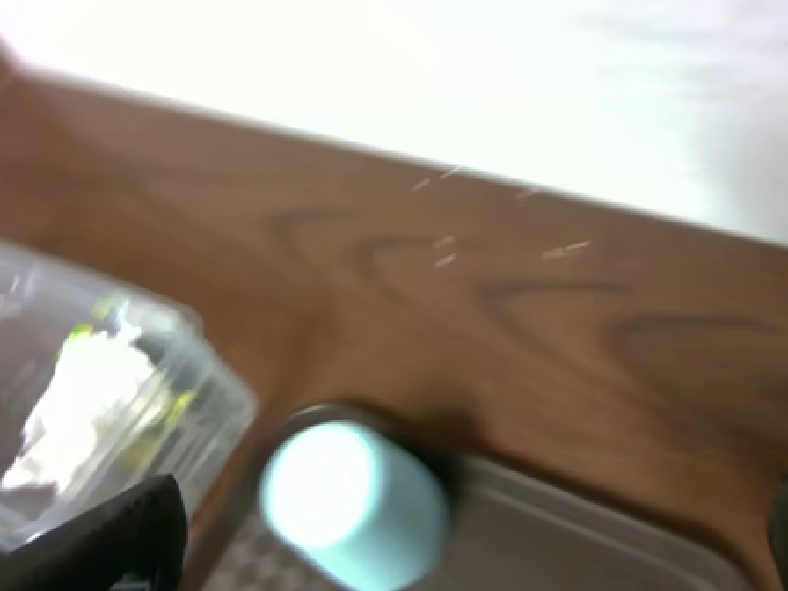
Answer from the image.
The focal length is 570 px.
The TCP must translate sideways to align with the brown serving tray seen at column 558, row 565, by 4 centimeters to the right.
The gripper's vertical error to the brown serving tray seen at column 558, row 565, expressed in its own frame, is 17 centimeters down.
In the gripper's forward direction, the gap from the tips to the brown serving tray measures 15 centimeters.
